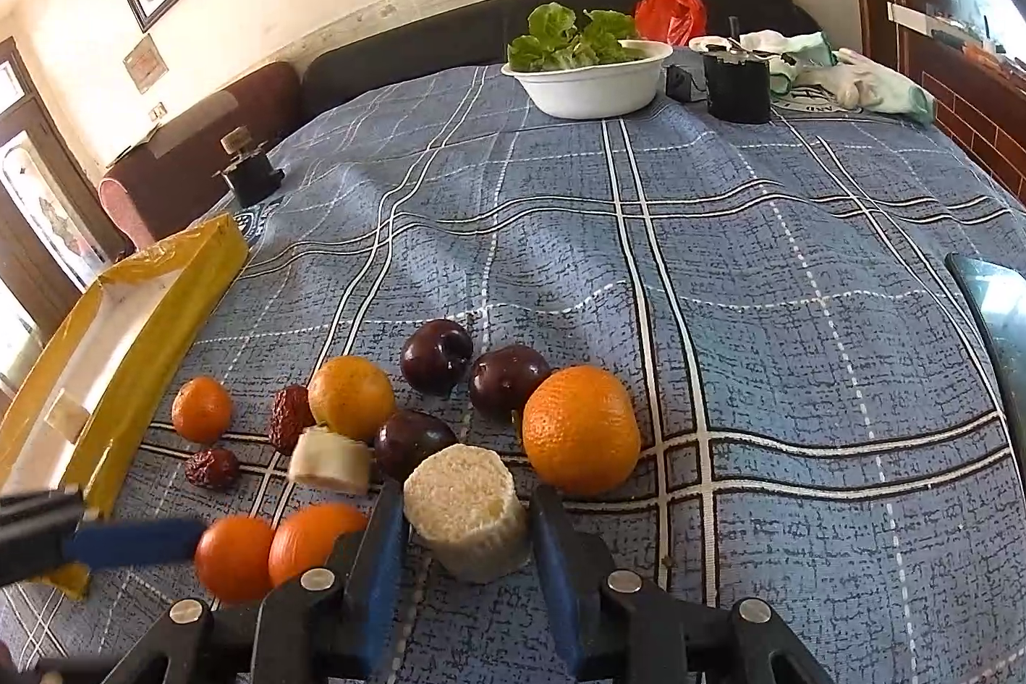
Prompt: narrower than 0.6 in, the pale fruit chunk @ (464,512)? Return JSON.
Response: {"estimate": false}

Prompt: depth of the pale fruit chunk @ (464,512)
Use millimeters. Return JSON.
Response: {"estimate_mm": 106}

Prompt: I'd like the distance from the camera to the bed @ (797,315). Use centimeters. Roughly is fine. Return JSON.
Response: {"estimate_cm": 14}

